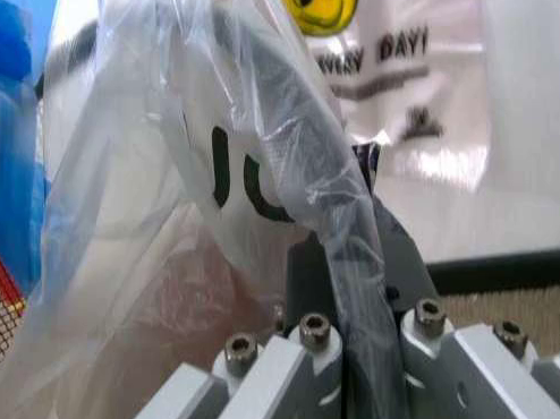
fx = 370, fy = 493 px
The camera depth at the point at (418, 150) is 39.0cm.
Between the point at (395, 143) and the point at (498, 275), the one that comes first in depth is the point at (395, 143).
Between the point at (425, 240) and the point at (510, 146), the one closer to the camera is the point at (510, 146).
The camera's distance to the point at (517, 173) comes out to 41.0cm.
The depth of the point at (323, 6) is 38.5cm.
